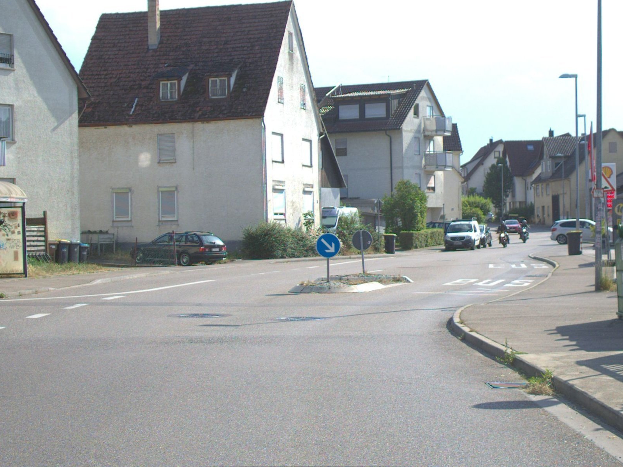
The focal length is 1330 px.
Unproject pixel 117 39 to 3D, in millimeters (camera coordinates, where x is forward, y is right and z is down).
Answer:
(68725, -10008, -9937)

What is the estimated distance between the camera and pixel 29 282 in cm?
3129

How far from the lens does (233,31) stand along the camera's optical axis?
6712 cm

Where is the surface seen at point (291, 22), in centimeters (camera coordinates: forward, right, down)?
(6644, -100, -1043)

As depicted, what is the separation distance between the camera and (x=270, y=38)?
66146 mm

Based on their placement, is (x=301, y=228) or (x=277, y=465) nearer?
(x=277, y=465)

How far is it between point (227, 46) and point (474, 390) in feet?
184

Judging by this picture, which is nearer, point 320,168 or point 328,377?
point 328,377

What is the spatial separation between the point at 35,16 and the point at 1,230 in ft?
46.7

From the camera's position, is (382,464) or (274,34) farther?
(274,34)

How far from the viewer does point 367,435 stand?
30.8 ft

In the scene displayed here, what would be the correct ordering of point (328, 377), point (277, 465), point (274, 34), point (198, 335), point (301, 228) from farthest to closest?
point (274, 34) → point (301, 228) → point (198, 335) → point (328, 377) → point (277, 465)

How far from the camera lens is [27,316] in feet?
73.4

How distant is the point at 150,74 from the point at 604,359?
54908 mm

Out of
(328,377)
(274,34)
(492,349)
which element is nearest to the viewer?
(328,377)

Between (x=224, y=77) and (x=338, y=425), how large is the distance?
55.4 metres

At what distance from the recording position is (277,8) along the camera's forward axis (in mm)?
67463

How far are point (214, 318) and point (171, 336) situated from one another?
3.65 m

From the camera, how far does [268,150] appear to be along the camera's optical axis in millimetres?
63010

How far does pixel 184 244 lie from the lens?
2054 inches

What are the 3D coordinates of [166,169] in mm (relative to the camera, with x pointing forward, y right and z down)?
(64476, -7039, -3080)

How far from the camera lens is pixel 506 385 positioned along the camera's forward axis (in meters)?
12.4

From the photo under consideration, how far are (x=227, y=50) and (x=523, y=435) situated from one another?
58.1 meters
